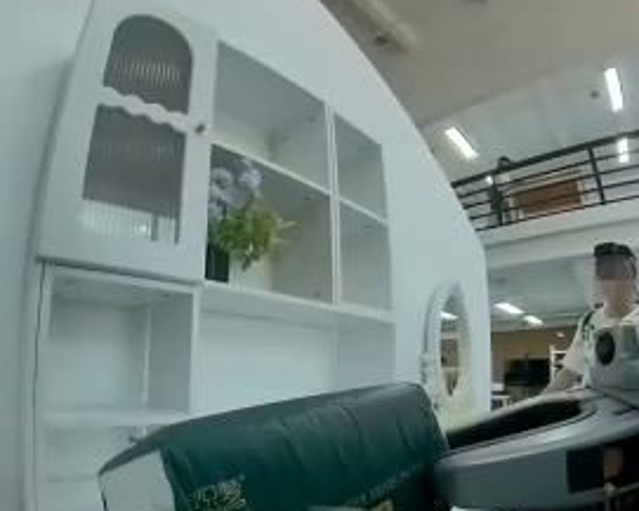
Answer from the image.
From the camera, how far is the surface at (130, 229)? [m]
0.562 m

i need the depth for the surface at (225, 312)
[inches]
36.6 in

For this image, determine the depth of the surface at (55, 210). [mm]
467 mm

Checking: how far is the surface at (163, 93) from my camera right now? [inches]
26.7 in

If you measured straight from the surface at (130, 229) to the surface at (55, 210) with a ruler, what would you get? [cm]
13.1 cm

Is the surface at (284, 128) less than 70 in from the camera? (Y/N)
Y

